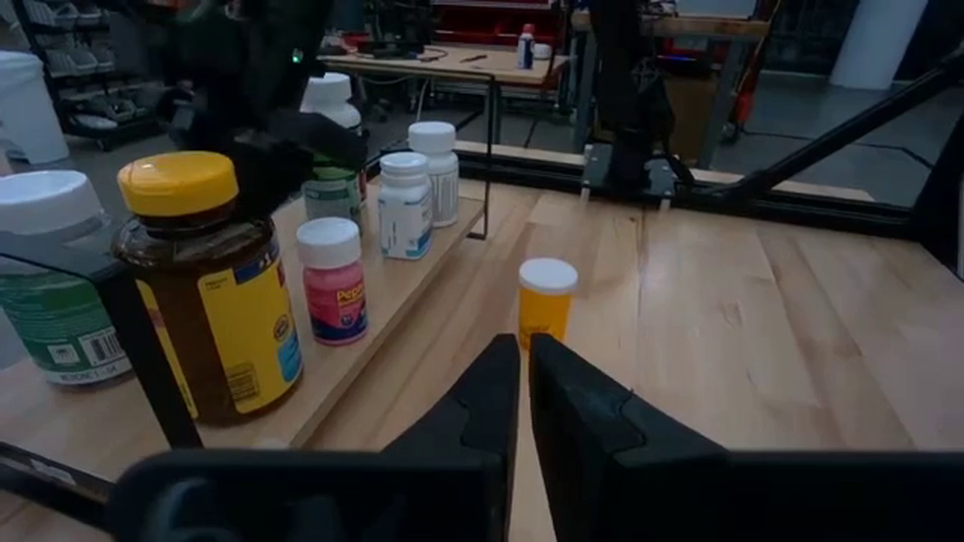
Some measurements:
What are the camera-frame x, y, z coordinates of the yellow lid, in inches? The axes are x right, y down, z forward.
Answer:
(-5.3, -1.6, 8.2)
